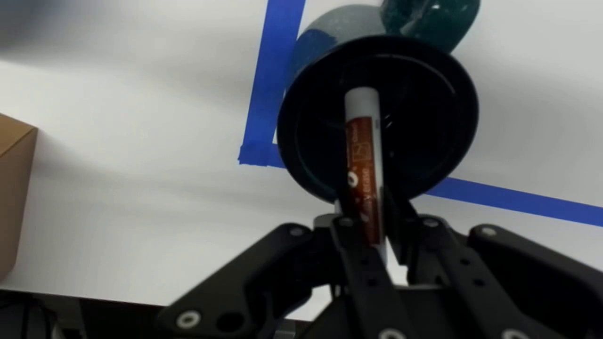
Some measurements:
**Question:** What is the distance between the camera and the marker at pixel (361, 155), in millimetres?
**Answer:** 165 millimetres

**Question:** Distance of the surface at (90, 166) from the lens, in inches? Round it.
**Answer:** 12 inches

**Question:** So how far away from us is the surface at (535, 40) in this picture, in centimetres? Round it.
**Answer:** 25 centimetres

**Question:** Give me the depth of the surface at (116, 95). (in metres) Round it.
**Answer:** 0.26 metres

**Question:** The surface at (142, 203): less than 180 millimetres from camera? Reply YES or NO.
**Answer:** NO

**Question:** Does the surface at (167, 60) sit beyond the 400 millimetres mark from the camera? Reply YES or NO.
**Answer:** NO

